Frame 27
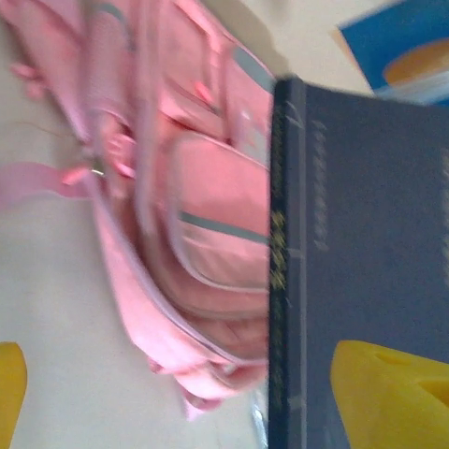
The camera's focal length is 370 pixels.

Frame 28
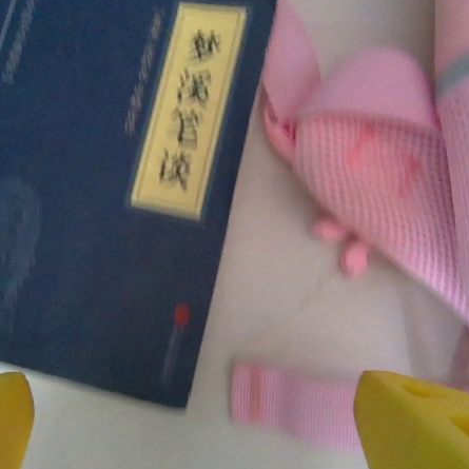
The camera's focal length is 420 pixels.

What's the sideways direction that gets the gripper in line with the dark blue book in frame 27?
right
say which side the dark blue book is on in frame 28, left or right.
left
